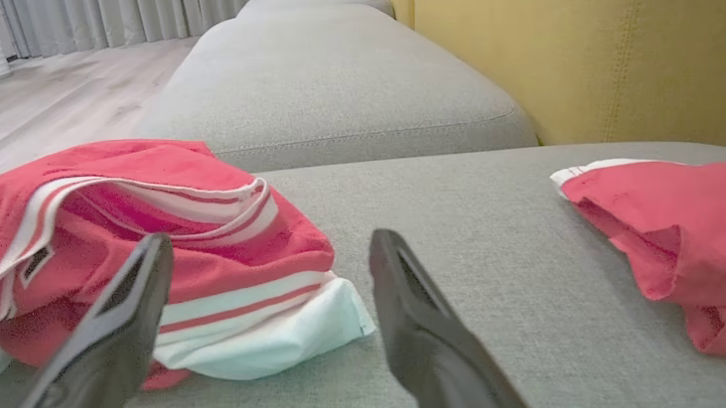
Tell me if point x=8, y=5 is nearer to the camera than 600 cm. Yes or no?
yes
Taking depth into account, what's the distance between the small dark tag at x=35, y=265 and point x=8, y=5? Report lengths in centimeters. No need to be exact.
around 404 cm
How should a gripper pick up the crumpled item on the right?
Pinch a raised fold of it gently and lift slowly so it doesn't slip.
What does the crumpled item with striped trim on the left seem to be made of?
Soft fabric
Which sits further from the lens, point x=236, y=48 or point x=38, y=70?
point x=38, y=70
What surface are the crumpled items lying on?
They are lying on a grey upholstered seat, like that of a sofa.
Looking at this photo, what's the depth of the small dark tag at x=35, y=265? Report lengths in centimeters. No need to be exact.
around 18 cm
